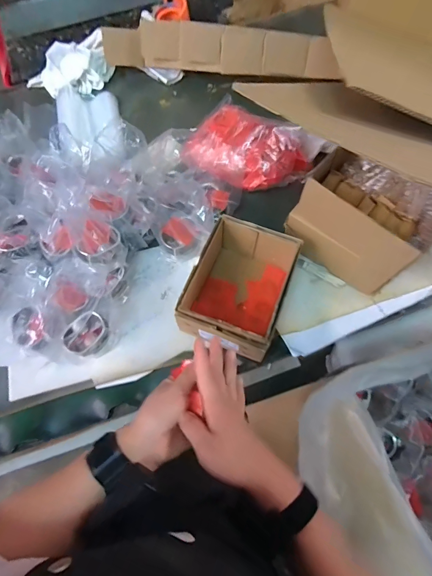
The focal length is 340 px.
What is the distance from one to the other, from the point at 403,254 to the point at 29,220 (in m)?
0.591

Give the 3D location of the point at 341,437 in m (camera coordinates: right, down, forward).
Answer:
(0.212, 0.253, 0.568)

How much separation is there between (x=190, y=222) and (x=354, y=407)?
1.397 feet

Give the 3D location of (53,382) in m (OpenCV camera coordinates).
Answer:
(-0.287, 0.167, 0.590)

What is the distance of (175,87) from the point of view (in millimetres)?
806

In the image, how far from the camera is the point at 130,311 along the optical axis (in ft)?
2.051

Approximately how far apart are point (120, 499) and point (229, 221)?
42.5 cm

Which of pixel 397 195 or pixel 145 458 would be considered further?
pixel 397 195

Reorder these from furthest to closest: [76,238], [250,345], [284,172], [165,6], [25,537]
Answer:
[165,6], [284,172], [76,238], [250,345], [25,537]

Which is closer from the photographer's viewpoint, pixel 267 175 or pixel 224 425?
pixel 224 425

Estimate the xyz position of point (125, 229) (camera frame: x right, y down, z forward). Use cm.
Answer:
(-16.3, -10.6, 60.3)

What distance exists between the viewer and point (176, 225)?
0.617m

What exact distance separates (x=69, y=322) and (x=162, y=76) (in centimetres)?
63.3

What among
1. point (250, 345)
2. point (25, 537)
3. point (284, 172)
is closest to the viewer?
point (25, 537)

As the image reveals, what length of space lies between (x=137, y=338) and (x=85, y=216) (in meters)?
0.229

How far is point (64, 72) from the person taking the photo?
2.575 feet

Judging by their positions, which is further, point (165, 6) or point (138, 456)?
point (165, 6)

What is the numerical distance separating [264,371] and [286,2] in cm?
145.1

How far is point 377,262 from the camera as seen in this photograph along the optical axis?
51.2 cm

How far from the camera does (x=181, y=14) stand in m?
0.811

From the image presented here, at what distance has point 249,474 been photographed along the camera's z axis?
1.064 ft

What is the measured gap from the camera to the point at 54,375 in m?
0.588

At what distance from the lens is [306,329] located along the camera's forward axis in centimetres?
59.1
